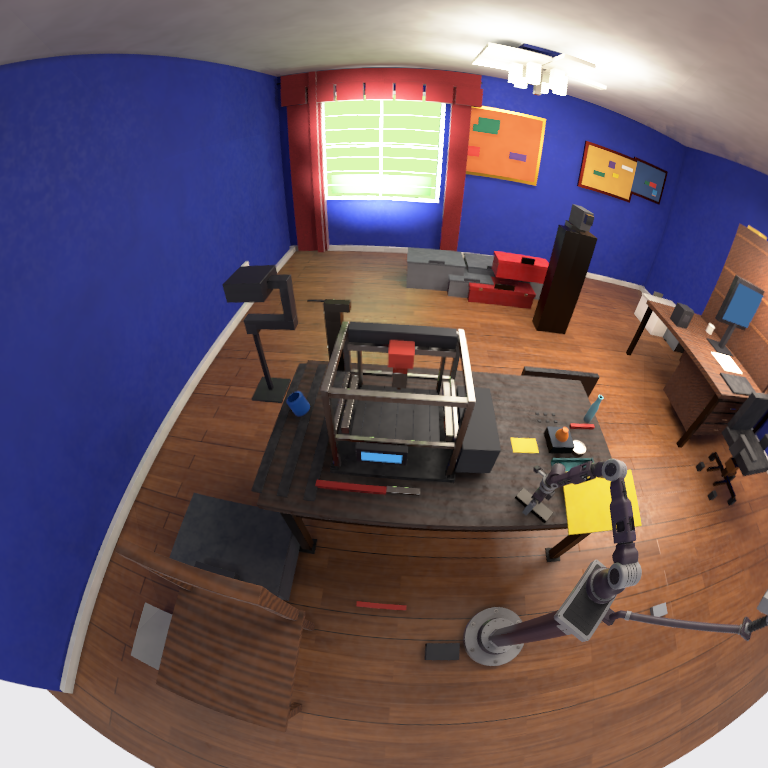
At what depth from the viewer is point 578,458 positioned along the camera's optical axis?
1.404 m

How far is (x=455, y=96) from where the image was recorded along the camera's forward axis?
10.411ft

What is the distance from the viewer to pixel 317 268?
15.186ft

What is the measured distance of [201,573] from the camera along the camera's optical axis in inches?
31.81

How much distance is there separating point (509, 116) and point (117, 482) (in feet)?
19.784

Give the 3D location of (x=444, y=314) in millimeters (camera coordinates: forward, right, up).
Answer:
(3727, 699, 803)

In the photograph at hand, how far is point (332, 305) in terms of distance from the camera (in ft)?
4.273

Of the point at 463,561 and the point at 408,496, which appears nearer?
the point at 408,496

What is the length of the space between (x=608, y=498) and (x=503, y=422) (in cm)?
67.1

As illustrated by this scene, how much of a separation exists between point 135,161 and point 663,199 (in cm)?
712.7

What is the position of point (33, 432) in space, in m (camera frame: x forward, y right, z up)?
(1.108, -1.997, -0.276)

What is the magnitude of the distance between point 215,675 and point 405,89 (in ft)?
18.721

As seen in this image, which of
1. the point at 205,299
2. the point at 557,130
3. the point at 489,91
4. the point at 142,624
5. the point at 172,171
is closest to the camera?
the point at 142,624

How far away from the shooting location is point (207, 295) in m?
2.992

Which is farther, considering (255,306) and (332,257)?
(332,257)

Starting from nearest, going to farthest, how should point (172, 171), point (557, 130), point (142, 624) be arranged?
point (142, 624) → point (172, 171) → point (557, 130)

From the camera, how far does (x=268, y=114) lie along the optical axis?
3.314 m

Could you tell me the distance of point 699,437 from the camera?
7.742ft

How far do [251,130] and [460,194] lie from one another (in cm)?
302.6

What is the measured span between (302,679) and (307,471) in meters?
1.206

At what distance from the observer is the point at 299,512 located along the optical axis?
1261mm

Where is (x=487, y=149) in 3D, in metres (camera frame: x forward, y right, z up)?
(3.746, 1.478, 3.350)

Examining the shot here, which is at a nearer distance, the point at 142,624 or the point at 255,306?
the point at 142,624
